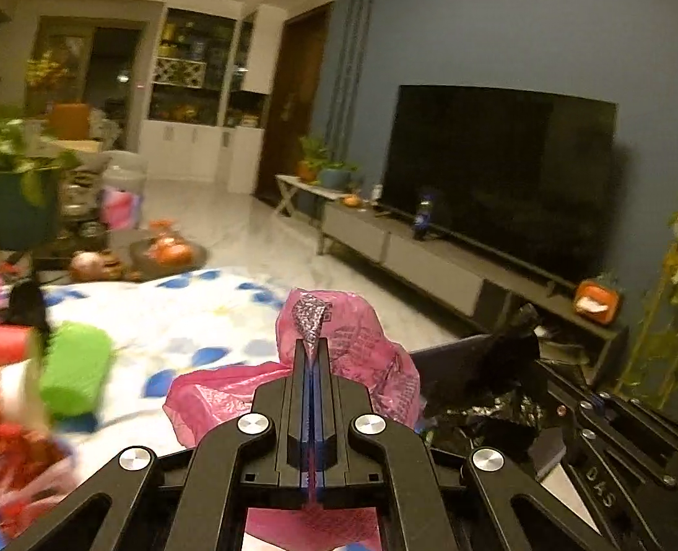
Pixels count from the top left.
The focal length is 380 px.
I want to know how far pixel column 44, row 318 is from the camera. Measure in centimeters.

28.2

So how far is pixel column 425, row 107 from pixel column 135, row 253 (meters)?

1.841

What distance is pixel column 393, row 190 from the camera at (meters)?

2.351

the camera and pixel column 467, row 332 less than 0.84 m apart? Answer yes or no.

No

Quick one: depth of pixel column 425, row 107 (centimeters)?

205.5

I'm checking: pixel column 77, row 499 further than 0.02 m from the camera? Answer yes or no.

Yes

